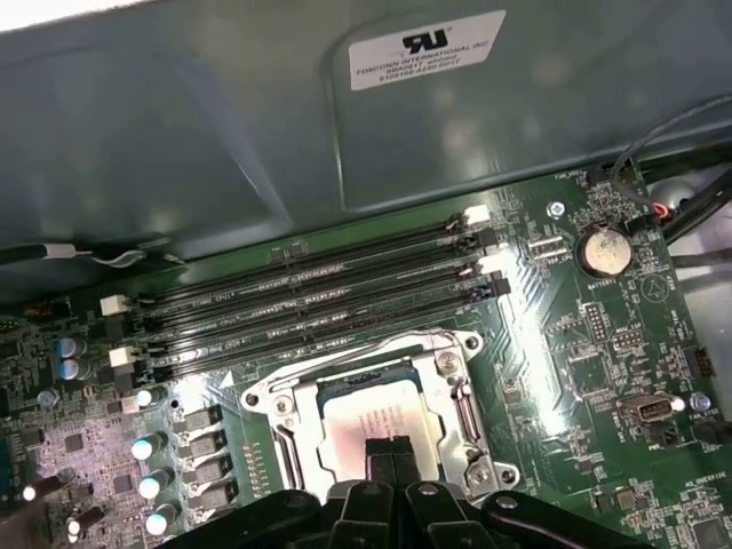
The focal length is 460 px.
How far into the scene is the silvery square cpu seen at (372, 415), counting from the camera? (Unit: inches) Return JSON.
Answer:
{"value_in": 7}
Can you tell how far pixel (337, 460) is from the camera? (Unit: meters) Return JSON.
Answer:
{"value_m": 0.18}
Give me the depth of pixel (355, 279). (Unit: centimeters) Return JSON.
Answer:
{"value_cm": 19}
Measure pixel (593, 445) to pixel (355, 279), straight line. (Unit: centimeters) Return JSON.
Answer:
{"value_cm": 12}
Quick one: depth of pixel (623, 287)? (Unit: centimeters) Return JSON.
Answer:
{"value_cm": 20}
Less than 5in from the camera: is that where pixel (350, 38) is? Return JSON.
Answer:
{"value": true}
